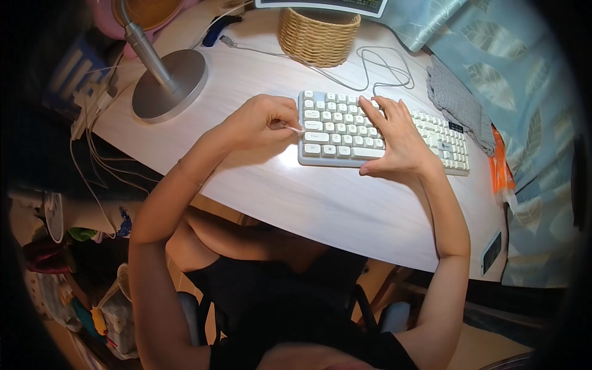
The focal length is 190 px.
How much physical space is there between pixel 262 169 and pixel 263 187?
2.6 centimetres

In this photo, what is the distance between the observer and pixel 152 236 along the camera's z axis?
20.1 centimetres

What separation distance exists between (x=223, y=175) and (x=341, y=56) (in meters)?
0.31

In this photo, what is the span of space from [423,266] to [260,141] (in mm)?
371

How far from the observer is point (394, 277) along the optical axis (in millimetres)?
1029

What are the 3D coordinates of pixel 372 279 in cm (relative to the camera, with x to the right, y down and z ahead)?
(46.1, 59.7, 99.3)

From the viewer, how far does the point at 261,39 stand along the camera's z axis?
32.7cm

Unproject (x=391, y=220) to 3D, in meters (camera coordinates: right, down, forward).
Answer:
(0.158, 0.064, 0.288)

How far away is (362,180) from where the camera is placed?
0.29 metres

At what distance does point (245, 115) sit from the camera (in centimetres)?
21.9

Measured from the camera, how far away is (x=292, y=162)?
287mm

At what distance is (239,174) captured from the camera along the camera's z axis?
274 mm

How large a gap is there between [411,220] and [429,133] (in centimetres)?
17.8

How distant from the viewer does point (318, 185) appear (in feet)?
0.94

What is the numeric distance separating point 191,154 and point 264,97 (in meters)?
0.12

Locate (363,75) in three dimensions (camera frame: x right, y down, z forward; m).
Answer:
(0.138, -0.225, 0.336)

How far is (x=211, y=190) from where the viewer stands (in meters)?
0.27
